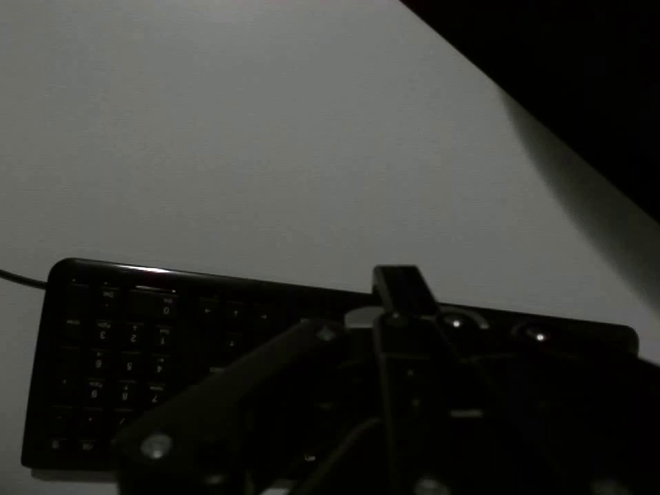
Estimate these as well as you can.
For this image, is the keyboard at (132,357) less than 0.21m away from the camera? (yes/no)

no

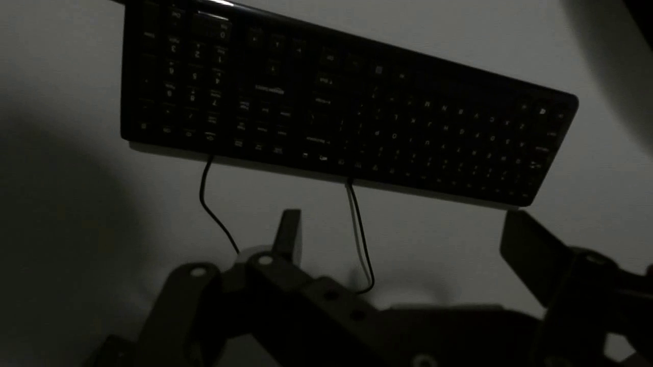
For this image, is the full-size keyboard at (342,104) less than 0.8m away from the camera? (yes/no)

yes

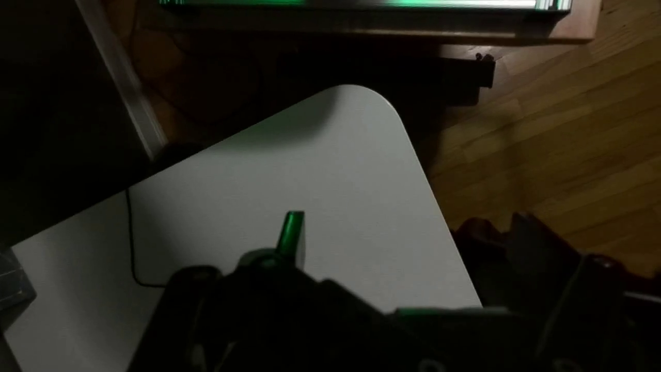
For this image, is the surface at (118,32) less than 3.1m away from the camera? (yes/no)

yes

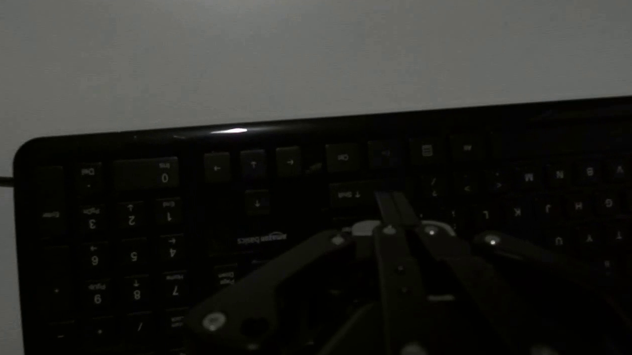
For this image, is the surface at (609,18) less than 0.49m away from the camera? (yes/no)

yes

